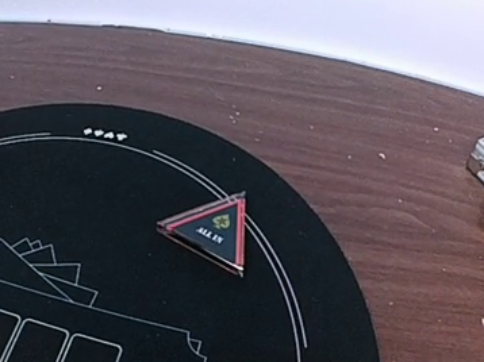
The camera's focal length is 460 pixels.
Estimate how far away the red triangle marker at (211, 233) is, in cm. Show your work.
Actual span ≈ 5.7 cm
Endpoints: (161, 233), (244, 233)
Span in the image = 244 - 161 = 83 px
Distance from the camera = focal length · actual span / span in the image = 460 · 5.7 / 83 = 31.6 cm
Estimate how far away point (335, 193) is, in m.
0.360
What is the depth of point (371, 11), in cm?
47.5
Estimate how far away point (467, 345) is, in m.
0.283
